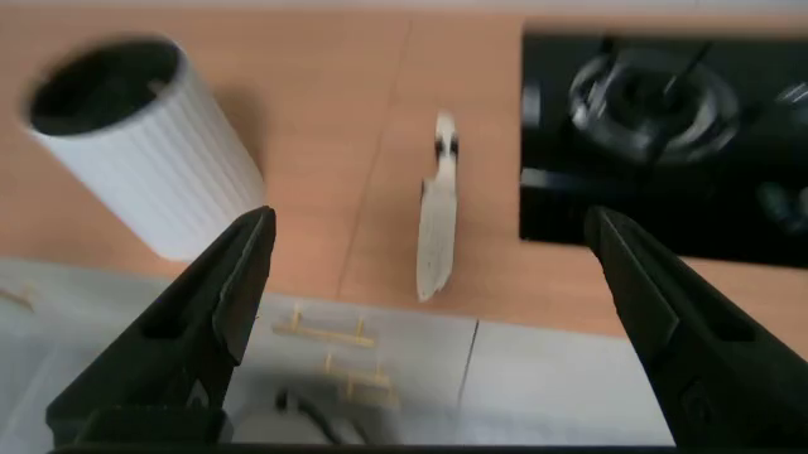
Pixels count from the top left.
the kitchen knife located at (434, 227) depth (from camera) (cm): 43.6
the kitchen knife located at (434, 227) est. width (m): 0.040
